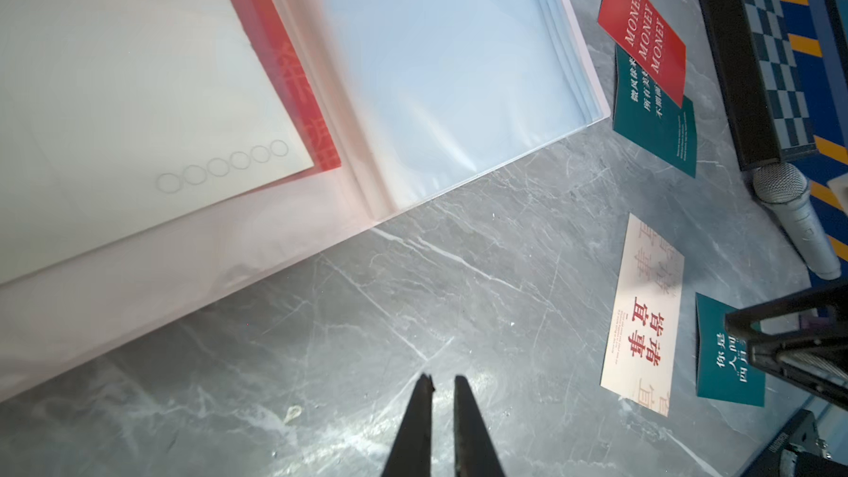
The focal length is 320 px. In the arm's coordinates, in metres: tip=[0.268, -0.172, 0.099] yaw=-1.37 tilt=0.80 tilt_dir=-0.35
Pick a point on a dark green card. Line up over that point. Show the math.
Dark green card: pixel (651, 121)
Spot straight below the gripper: (369, 344)
Offset right in the image ≈ 0.280 m
Offset up in the image ≈ 0.179 m
Image right, in the arm's axes = (cos(yaw), sin(yaw)) = (cos(-1.37), sin(-1.37)) = (0.199, -0.980)
Image up, in the arm's axes = (-sin(yaw), cos(yaw)) = (0.980, 0.199)
Move = offset right · image right + offset up · image up = 0.280 · (0.199, -0.980) + 0.179 · (0.980, 0.199) = (0.231, -0.239) m
Target = tip + move = (0.268, -0.172) + (0.231, -0.239) = (0.499, -0.411) m
Length of the move = √(0.231² + (-0.239)²) = 0.332 m
Lined up already (within 0.02 m)? 0.332 ≥ 0.02, so no
